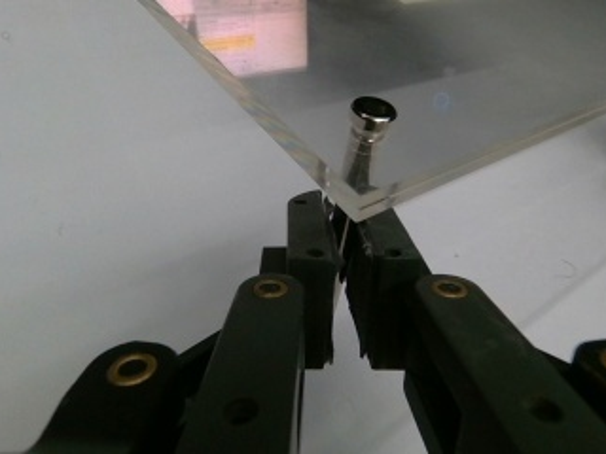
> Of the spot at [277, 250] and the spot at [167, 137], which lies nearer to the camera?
The spot at [277, 250]
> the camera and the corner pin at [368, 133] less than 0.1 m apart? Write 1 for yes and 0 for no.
1
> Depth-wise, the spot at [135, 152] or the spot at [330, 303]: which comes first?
The spot at [330, 303]
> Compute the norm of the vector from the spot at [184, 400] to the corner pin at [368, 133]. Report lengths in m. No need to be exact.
0.05 m
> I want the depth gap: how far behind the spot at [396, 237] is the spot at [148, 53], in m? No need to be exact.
0.09 m
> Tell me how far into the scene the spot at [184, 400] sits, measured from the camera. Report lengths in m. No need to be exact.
0.06 m
